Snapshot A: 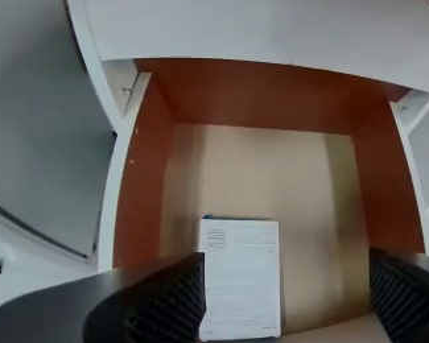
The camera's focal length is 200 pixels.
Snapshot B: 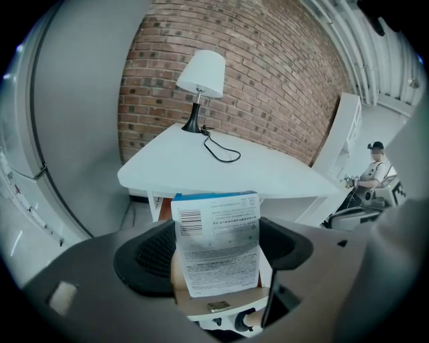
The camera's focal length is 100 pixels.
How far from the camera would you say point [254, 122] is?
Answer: It's 726 mm away.
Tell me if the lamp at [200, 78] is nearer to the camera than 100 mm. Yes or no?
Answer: No
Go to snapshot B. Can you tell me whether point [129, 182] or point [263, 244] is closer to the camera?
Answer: Point [263, 244] is closer.
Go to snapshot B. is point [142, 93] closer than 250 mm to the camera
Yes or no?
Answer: No
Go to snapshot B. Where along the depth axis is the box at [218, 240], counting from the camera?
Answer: Roughly 80 mm.
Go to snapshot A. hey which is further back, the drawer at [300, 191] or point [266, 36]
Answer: The more distant is the drawer at [300, 191].
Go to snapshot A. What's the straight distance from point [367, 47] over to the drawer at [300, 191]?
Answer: That's roughly 194 mm.
